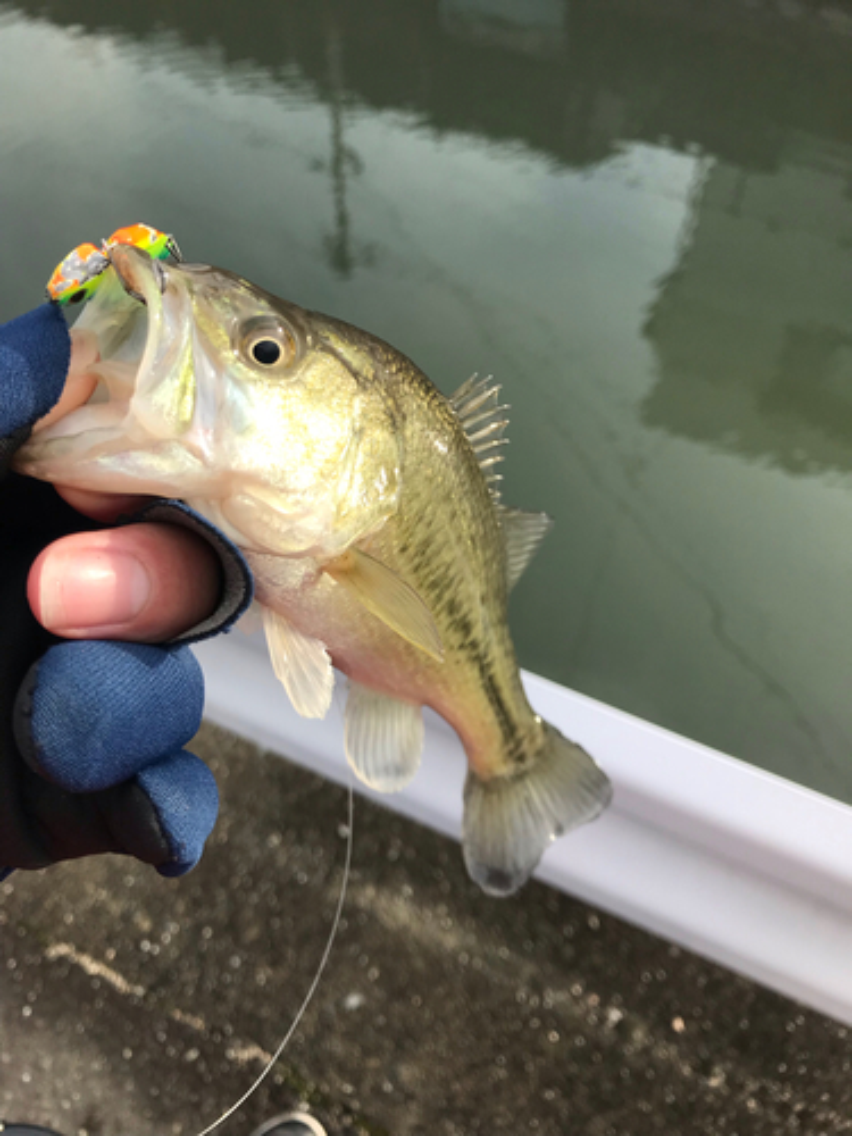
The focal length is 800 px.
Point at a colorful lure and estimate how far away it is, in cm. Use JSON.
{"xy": [96, 262], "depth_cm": 13.1}
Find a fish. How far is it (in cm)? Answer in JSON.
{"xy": [339, 525], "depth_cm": 12.4}
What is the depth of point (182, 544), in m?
0.117
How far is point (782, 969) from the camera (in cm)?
19.0
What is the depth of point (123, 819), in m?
0.123
